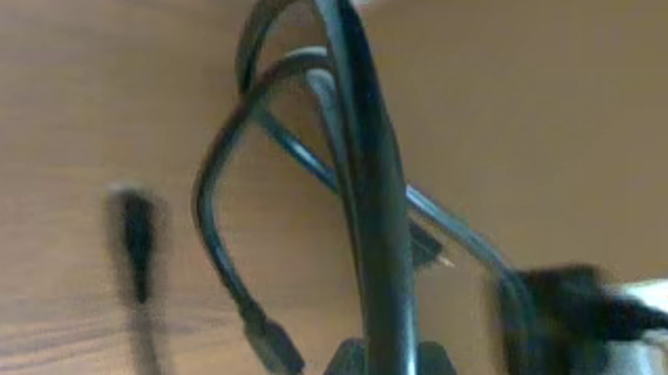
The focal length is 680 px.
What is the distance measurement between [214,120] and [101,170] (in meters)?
0.166

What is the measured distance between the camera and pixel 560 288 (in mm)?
250

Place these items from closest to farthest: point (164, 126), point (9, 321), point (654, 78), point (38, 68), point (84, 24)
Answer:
point (9, 321), point (38, 68), point (84, 24), point (164, 126), point (654, 78)

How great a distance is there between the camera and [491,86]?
2.964ft

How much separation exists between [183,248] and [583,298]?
0.447 meters

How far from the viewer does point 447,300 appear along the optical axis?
92.6cm

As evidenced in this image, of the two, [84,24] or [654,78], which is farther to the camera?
[654,78]

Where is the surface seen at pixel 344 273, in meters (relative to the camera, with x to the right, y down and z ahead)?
(0.015, 0.103, 0.841)

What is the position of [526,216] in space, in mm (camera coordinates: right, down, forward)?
(251, 38, 867)

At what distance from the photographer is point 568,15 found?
2.778 ft

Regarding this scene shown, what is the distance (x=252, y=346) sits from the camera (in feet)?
2.184

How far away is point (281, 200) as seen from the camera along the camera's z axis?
77.6 cm

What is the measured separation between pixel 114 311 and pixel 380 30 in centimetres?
61.3

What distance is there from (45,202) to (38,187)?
12mm

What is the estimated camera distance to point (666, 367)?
2.507ft

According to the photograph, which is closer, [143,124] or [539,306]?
[539,306]

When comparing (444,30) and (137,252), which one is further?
(444,30)

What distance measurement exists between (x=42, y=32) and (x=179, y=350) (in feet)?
0.931

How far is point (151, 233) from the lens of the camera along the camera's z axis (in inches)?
23.85

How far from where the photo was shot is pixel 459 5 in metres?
0.936

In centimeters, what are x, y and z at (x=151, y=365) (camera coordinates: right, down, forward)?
(-14.1, 13.9, 56.4)

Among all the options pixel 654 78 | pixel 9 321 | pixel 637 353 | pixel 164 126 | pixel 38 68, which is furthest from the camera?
pixel 654 78

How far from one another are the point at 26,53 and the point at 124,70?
9.7 cm
